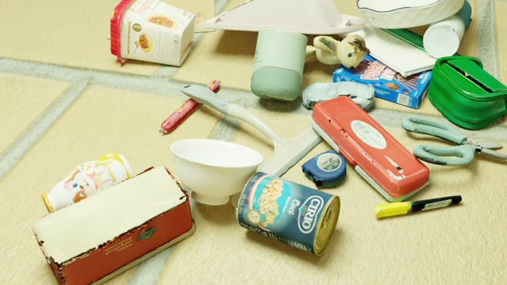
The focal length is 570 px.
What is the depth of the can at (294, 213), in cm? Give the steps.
Opposite edges: (241, 194), (335, 228)
True span ≈ 12.5 cm
Span in pixels = sqrt((335 - 241)^2 + (228 - 194)^2) = 100 px
Depth = focal length * true span / span in pixels = 570 * 12.5 / 100 = 71.2 cm
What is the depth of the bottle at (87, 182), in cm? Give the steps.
Opposite edges: (42, 199), (127, 161)
True span ≈ 12.2 cm
Span in pixels = sqrt((127 - 42)^2 + (199 - 161)^2) = 93 px
Depth = focal length * true span / span in pixels = 570 * 12.2 / 93 = 74.8 cm
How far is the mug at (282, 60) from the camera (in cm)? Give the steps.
Opposite edges: (283, 29), (273, 99)
True span ≈ 11.6 cm
Span in pixels = sqrt((283 - 273)^2 + (99 - 29)^2) = 71 px
Depth = focal length * true span / span in pixels = 570 * 11.6 / 71 = 93.1 cm
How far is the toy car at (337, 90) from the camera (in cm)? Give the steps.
Opposite edges: (301, 95), (374, 95)
True span ≈ 12.0 cm
Span in pixels = 374 - 301 = 73 px
Depth = focal length * true span / span in pixels = 570 * 12.0 / 73 = 93.7 cm
